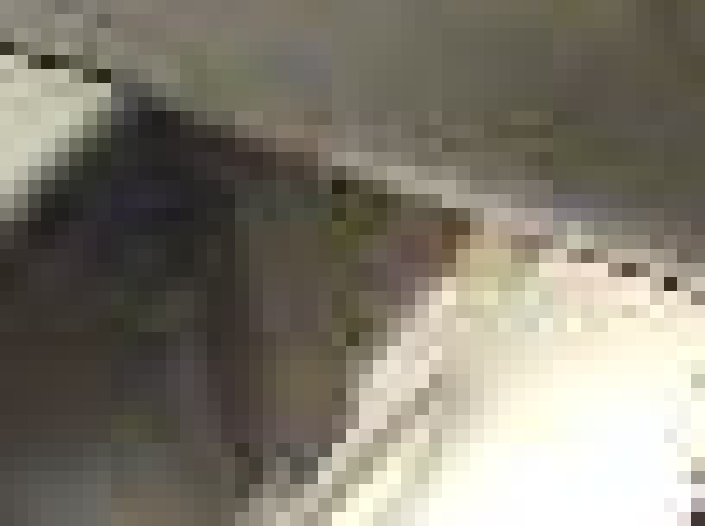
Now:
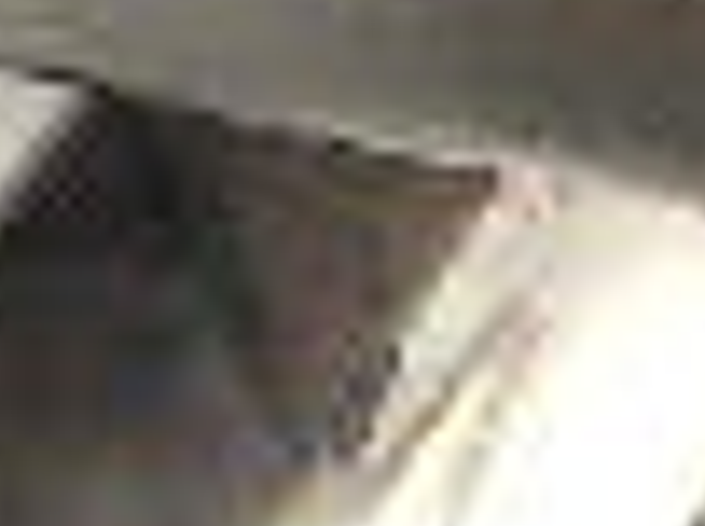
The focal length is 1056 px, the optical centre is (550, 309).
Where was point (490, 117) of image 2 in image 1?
[499, 178]
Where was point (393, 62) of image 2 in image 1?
[424, 112]
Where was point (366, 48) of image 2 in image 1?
[400, 95]
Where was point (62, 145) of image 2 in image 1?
[88, 145]
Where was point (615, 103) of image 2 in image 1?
[617, 182]
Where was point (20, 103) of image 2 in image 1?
[53, 98]
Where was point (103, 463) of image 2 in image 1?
[82, 467]
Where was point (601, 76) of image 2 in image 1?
[610, 154]
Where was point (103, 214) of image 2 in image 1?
[114, 218]
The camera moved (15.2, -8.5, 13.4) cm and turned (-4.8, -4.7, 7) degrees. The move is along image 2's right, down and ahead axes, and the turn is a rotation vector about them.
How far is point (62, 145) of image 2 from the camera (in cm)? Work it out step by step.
Same point in image 1: (88, 145)
Lens distortion: too large to triangulate
Depth by eye ≈ 198.1 cm
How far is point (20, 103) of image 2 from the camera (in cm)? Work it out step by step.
Same point in image 1: (53, 98)
Lens distortion: too large to triangulate
Depth by eye ≈ 209.4 cm
